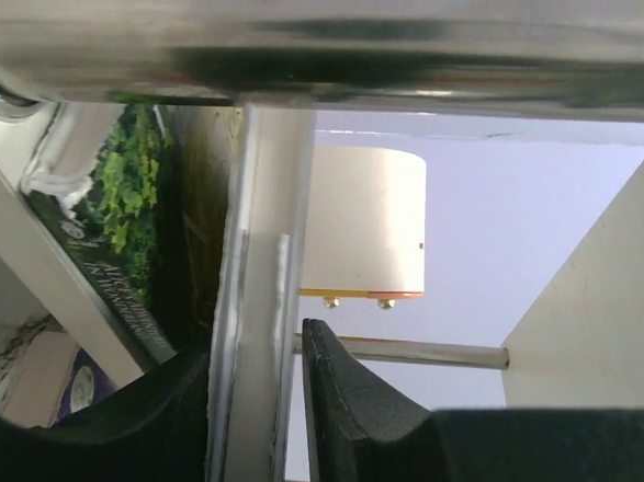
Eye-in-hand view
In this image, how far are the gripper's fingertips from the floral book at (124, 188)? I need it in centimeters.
6.4
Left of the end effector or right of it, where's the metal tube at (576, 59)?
right
